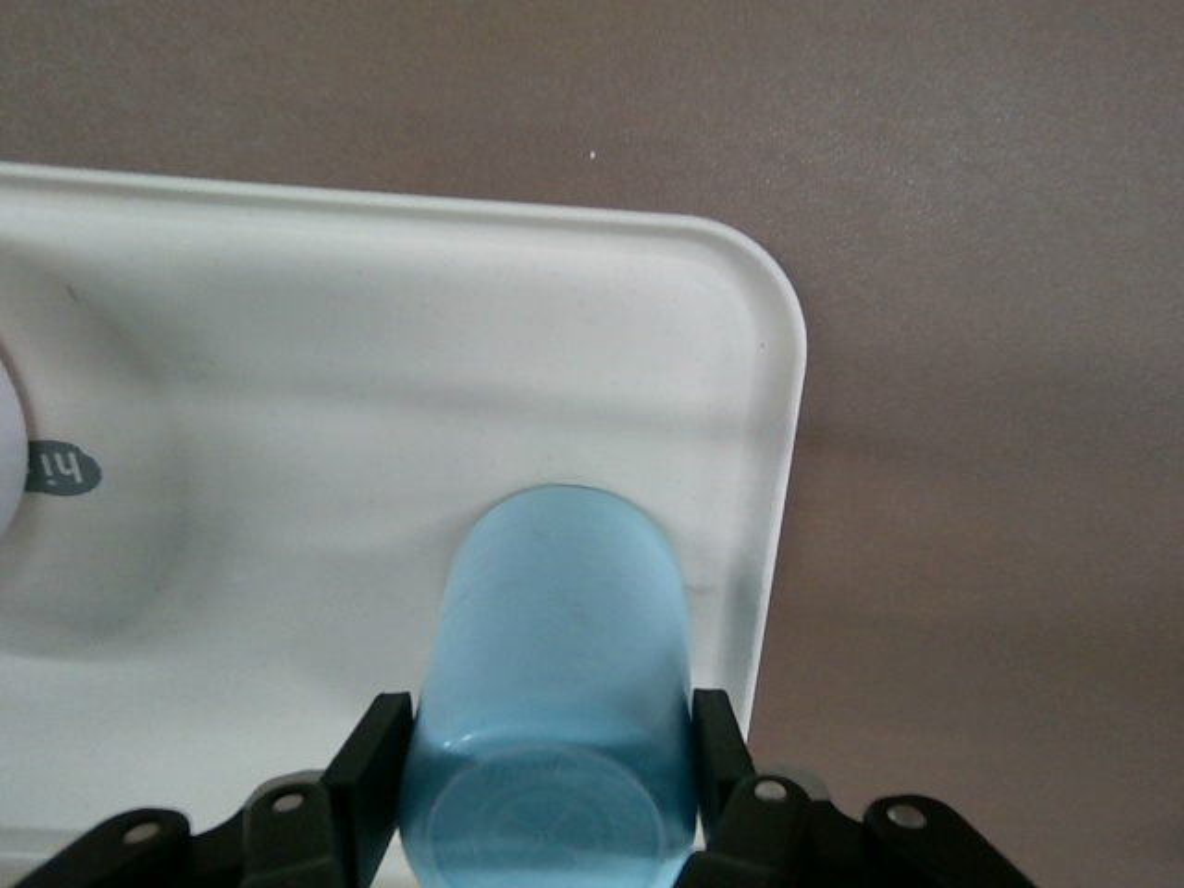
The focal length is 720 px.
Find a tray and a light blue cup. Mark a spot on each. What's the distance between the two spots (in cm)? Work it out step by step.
Tray: pixel (302, 380), depth ≈ 19.0 cm
Light blue cup: pixel (548, 776), depth ≈ 12.0 cm
Offset across the image ≈ 10.2 cm
Depth offset = 19.0 − 12.0 = 7.0 cm
Distance = √(offset across the image² + depth offset²) = √(10.2² + 7.0²) = 12.4 cm
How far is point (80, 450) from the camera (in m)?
0.193
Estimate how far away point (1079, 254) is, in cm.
18.5
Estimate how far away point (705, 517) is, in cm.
20.2
